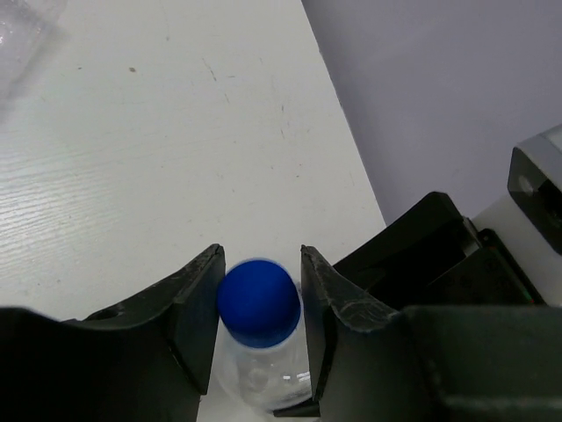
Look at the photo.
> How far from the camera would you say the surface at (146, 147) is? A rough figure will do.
378 mm
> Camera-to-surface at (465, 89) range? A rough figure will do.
567 mm
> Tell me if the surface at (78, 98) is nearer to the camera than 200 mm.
no
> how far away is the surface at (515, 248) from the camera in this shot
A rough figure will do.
158 mm
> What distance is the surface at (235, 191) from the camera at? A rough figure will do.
447 mm
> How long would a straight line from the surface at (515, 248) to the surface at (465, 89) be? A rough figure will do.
510 mm
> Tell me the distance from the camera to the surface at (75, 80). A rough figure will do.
340 mm
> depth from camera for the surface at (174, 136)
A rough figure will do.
403 mm
